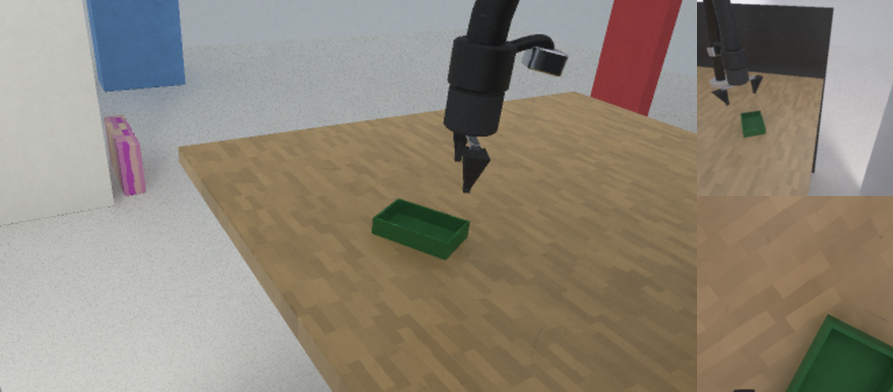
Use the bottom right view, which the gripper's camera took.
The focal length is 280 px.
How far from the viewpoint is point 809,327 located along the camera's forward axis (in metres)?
0.205

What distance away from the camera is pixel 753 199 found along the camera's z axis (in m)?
0.192

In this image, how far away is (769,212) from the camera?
19.3 cm

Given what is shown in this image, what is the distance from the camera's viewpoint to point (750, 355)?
21.0 cm

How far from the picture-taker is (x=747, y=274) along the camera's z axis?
7.88 inches

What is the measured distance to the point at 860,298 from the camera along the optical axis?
0.656ft
